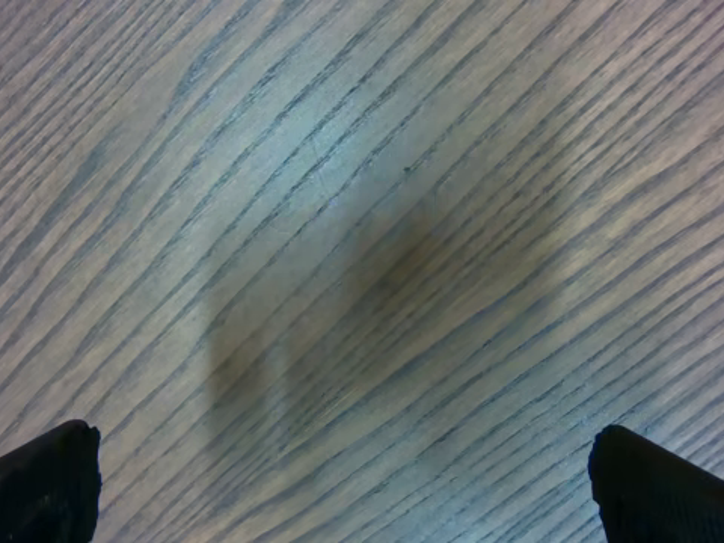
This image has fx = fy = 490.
What depth does the camera see pixel (282, 328) at?
A. 26.8 cm
B. 43.4 cm
C. 16.5 cm
D. 70.4 cm
C.
Find the real distance, not the image one, between pixel (177, 460) and pixel (151, 394).
A. 0.7 cm
B. 2.6 cm
C. 1.4 cm
D. 4.9 cm
B.
does pixel (177, 460) sit further than 20 cm away from the lens
A. Yes
B. No
B.
what depth is pixel (151, 394) at
A. 6.4 cm
B. 10.4 cm
C. 27.9 cm
D. 17.1 cm
D.
